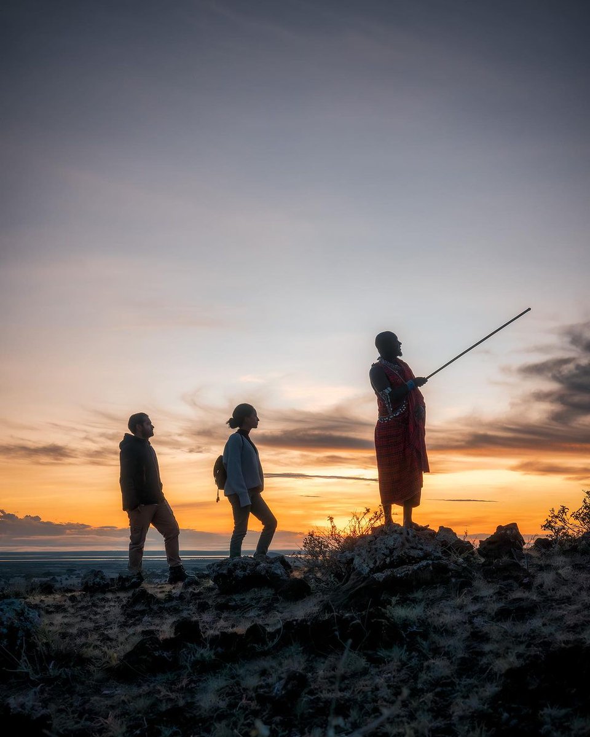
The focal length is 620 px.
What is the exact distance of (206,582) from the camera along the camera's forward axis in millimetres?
9359

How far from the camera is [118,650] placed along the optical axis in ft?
18.1

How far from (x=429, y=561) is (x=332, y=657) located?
2.24 meters

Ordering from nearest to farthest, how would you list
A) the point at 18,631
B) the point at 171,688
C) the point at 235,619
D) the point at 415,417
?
the point at 171,688, the point at 18,631, the point at 235,619, the point at 415,417

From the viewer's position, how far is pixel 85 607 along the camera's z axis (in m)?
8.09

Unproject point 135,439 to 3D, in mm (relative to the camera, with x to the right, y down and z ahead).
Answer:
(-2701, 1202, 10523)

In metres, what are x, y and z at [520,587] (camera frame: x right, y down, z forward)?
(2.14, 2.08, 5.90)

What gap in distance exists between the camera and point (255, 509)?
1051 cm

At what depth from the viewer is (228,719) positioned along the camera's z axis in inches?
155

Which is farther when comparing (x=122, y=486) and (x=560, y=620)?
(x=122, y=486)

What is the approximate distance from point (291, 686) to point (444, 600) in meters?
2.14

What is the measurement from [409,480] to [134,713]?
16.5 ft

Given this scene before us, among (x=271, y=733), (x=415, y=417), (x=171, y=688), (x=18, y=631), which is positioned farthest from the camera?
(x=415, y=417)

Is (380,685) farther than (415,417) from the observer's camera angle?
No

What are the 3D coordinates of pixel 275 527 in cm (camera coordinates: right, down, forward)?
(-34, 269, 1047)

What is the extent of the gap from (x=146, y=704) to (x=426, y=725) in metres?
1.92

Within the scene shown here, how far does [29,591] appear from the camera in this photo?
10.0 metres

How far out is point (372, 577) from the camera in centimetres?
616

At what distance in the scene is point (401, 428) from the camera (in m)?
8.58

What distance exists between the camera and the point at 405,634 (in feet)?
15.7

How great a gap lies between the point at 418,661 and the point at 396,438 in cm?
435

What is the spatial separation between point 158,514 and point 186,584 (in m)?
1.60

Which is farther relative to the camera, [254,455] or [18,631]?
[254,455]
